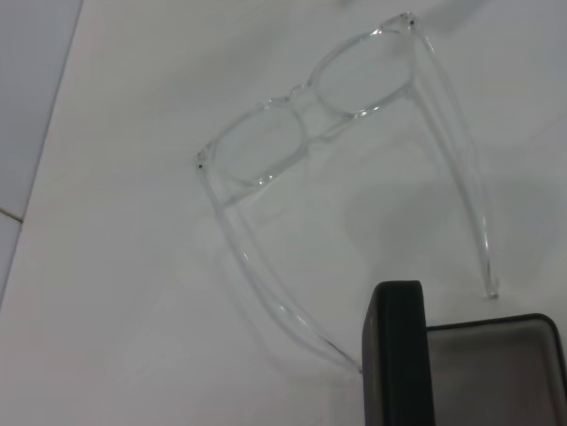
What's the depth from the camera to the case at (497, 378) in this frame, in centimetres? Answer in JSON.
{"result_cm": 24.9}
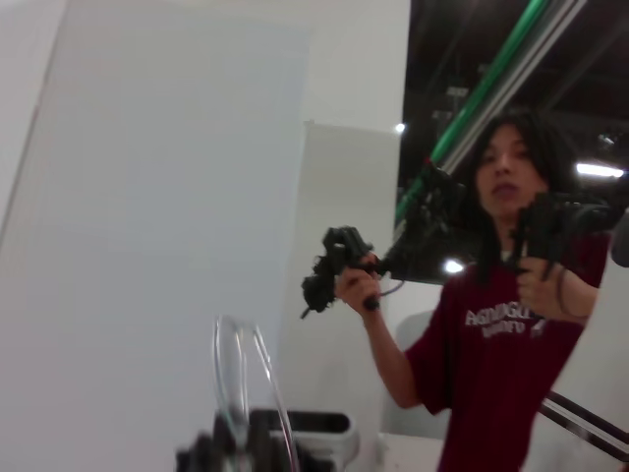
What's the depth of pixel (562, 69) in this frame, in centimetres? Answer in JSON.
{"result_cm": 475.1}
